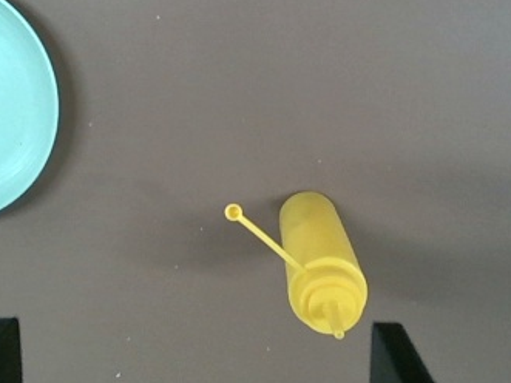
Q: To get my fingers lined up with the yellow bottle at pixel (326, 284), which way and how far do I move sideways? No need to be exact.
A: Looks like 6cm to the right.
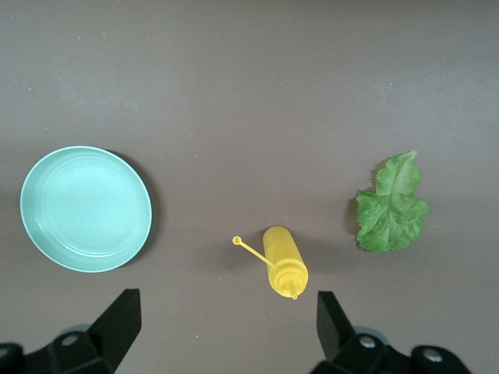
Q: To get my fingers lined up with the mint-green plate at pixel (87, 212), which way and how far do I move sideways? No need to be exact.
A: Looks like 25cm to the left.
